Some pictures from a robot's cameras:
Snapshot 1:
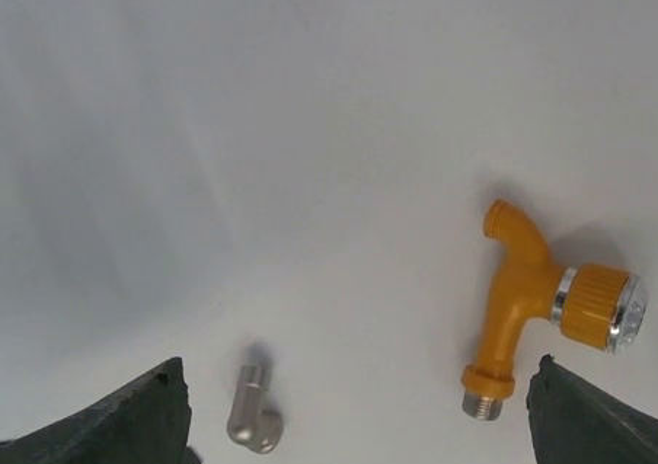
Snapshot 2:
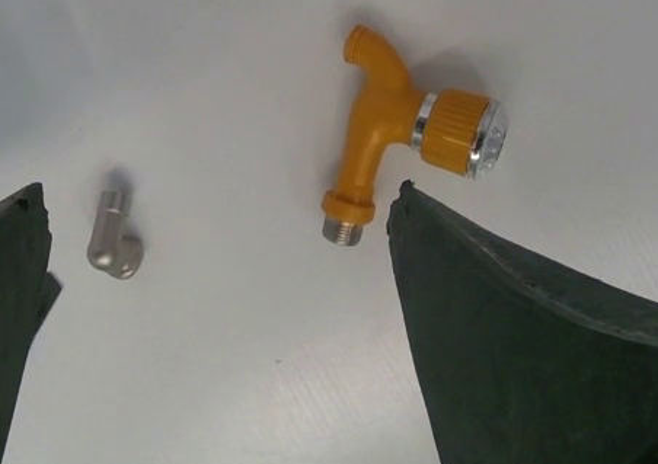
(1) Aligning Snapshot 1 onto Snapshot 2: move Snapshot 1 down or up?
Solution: Up.
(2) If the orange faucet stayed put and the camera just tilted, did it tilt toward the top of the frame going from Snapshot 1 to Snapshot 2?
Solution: No.
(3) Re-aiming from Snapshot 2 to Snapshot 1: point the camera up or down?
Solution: Up.
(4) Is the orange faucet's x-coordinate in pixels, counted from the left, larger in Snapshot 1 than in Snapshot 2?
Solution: Yes.
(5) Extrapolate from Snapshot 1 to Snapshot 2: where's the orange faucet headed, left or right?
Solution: Left.
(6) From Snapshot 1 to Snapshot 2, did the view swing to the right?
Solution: Yes.
